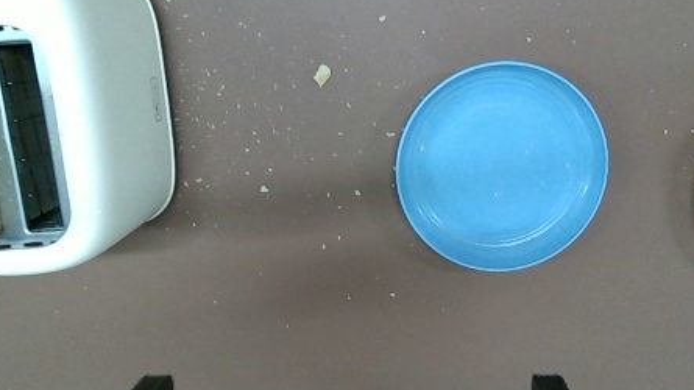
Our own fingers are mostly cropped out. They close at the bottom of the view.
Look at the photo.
Say which of the toaster at x=56, y=31 and the blue plate at x=501, y=164 is closer to the gripper's fingertips.
The toaster
